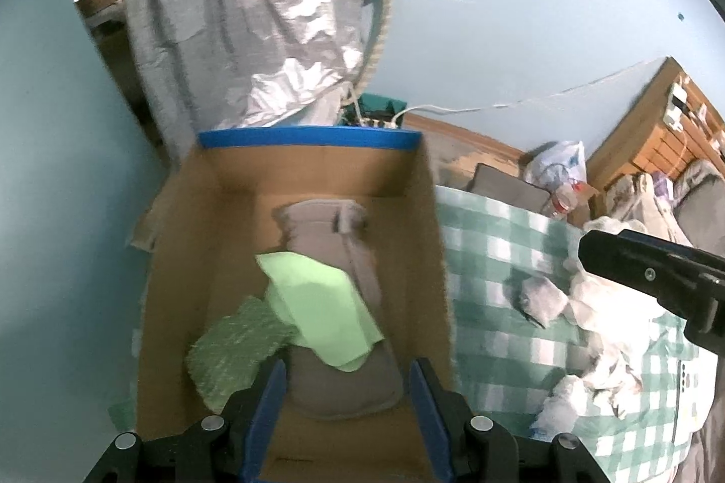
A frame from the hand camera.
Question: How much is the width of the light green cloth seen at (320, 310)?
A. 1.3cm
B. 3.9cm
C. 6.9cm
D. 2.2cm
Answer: C

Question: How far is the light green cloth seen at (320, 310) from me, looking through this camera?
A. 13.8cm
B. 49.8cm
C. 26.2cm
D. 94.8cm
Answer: C

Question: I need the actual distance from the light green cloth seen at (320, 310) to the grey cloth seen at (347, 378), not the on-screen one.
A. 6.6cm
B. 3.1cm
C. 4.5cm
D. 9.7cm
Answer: A

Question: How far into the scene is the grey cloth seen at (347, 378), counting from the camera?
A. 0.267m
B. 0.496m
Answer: A

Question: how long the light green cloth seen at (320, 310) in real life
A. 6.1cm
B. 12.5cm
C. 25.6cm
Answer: B

